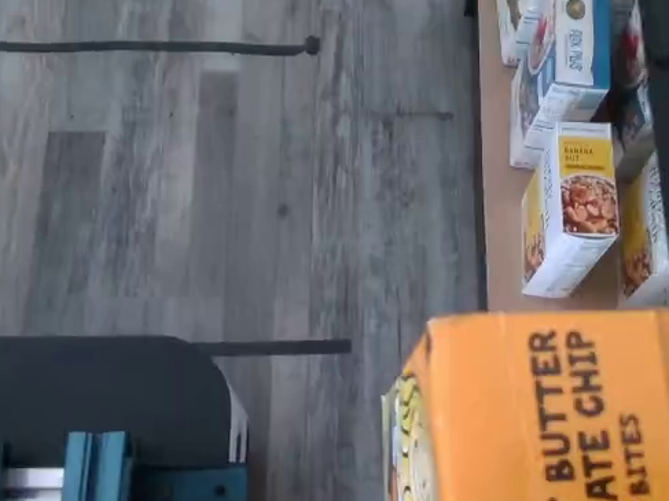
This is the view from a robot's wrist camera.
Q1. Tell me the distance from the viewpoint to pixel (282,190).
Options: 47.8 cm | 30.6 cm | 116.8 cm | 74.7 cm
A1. 116.8 cm

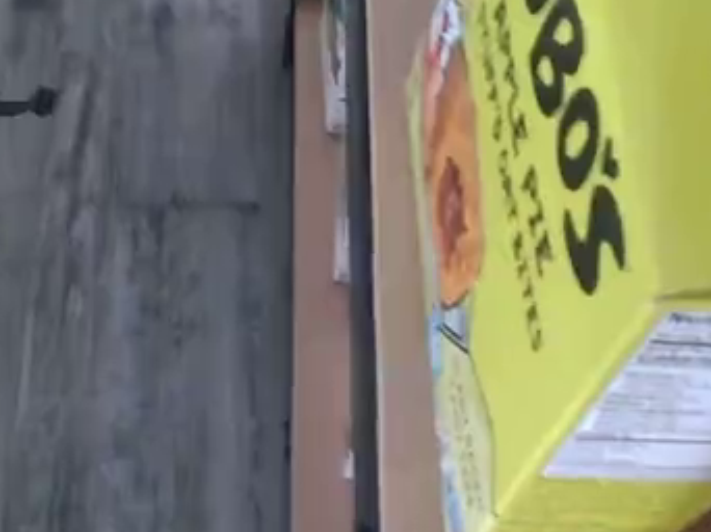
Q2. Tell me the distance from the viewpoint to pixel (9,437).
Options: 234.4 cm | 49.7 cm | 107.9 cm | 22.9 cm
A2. 107.9 cm

